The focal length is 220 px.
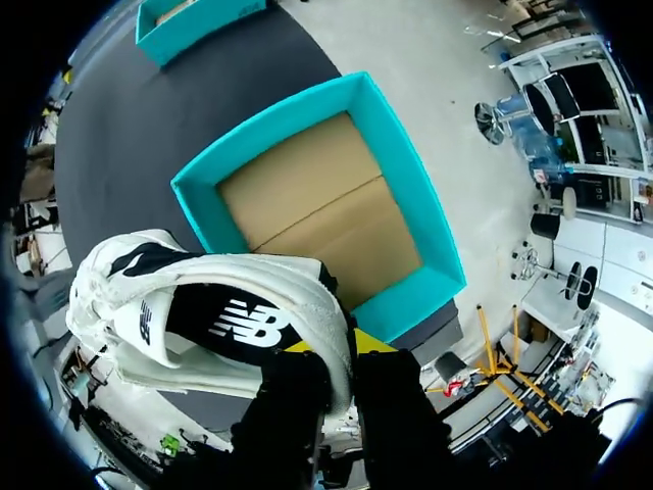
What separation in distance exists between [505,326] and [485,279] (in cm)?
87.1

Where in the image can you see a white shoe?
[205, 311]

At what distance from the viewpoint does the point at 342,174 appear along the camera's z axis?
368 millimetres

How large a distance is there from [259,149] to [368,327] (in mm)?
360

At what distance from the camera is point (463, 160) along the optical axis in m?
1.24

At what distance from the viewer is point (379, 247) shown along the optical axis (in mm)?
413

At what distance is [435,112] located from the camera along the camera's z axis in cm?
113.3

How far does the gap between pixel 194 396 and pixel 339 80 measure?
2.763 ft

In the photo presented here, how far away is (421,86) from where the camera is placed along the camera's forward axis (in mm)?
1073

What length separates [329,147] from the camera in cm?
35.3

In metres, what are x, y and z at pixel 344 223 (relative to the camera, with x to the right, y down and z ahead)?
(0.003, -0.051, 0.390)

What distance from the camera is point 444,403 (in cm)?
184.2

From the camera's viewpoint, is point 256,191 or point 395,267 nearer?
point 256,191

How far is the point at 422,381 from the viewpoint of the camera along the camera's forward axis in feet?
5.27

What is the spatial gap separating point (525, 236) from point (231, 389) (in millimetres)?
2341

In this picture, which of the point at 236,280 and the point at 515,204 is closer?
the point at 236,280

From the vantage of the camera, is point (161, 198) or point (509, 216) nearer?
point (161, 198)

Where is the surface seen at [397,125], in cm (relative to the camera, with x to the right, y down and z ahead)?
(7.1, -16.4, 23.8)
